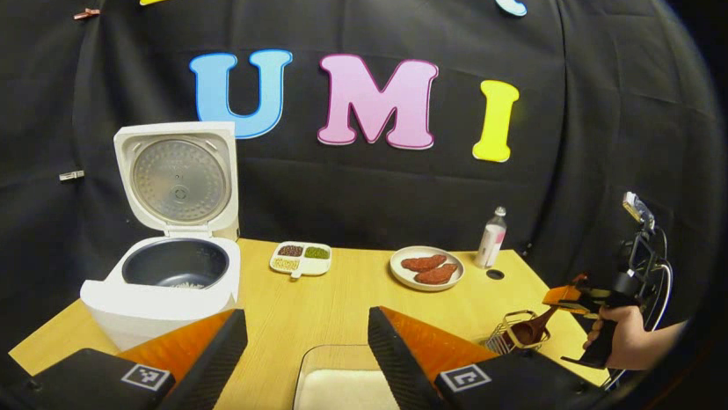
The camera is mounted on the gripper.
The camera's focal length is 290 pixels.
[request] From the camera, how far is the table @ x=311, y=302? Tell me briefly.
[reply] Somewhere near 57.7 centimetres.
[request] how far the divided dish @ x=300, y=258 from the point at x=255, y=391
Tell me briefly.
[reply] Roughly 44.9 centimetres in a straight line.
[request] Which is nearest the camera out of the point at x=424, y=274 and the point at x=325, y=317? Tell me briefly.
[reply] The point at x=325, y=317 is nearer the lens.
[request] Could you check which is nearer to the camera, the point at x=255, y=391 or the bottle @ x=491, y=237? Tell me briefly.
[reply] The closer one is the point at x=255, y=391.
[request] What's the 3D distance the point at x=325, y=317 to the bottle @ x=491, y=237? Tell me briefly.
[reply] About 47.9 centimetres.
